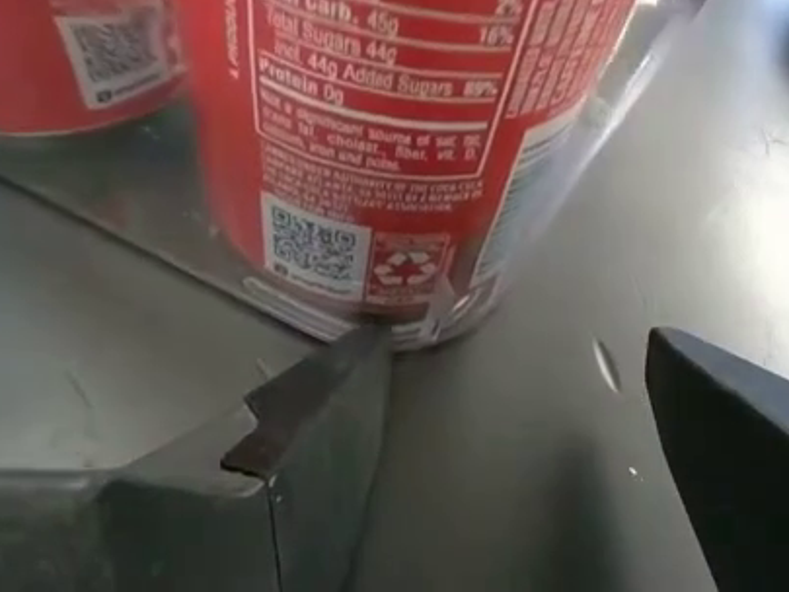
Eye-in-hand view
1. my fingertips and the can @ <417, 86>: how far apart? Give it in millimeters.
58
